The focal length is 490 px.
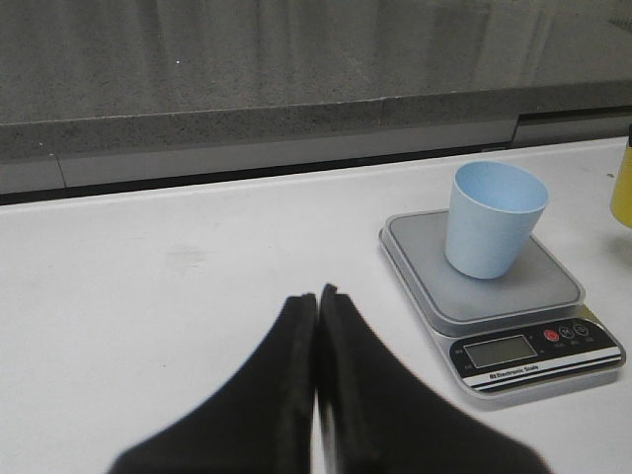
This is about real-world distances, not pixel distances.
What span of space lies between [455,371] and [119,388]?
251 mm

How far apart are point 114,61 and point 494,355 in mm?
544

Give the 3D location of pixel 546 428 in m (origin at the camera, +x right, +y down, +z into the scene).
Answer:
(0.166, 0.152, 0.354)

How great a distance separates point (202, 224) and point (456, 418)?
1.563 feet

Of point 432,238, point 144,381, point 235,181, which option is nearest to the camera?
point 144,381

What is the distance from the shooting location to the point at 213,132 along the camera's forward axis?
537 mm

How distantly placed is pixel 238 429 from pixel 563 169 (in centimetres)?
68.7

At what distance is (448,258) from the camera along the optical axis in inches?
17.10

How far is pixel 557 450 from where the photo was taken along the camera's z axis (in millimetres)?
341

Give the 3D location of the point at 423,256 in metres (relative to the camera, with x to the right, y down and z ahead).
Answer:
(0.097, 0.036, 0.445)

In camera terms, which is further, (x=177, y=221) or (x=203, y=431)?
(x=177, y=221)

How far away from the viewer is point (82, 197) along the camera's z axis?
0.545 metres

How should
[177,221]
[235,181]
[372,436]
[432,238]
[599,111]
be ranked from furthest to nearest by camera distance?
[599,111] → [235,181] → [177,221] → [432,238] → [372,436]

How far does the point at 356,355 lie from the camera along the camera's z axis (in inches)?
3.29

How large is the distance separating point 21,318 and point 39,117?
0.204 meters

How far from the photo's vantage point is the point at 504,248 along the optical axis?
1.286ft

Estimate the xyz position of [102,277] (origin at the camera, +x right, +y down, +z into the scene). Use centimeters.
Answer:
(-19.7, 5.6, 45.1)

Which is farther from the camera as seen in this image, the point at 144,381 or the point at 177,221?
the point at 177,221

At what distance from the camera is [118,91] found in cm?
54.6

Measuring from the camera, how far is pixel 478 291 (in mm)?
412

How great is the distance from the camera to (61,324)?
0.407 meters

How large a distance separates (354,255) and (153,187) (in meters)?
0.253
